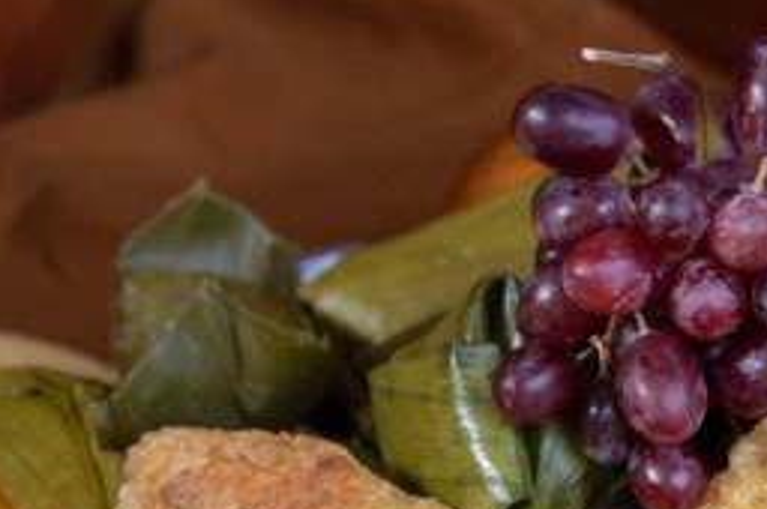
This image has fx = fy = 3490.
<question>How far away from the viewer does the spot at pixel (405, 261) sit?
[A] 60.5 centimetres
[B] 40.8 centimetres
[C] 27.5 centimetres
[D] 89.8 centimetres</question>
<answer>[D] 89.8 centimetres</answer>
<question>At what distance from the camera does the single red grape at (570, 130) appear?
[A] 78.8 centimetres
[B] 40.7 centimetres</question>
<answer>[A] 78.8 centimetres</answer>
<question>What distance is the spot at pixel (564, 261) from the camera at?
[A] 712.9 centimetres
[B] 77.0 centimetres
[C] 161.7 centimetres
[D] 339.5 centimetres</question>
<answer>[B] 77.0 centimetres</answer>
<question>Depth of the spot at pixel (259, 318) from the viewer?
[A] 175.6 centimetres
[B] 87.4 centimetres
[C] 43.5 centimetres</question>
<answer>[B] 87.4 centimetres</answer>
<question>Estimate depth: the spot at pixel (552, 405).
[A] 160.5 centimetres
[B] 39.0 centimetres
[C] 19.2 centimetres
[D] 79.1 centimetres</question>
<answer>[D] 79.1 centimetres</answer>
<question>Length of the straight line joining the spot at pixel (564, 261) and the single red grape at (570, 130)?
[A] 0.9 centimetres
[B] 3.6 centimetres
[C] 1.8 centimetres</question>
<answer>[B] 3.6 centimetres</answer>
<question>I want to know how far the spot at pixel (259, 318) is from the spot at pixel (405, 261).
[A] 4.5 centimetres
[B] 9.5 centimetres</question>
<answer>[A] 4.5 centimetres</answer>
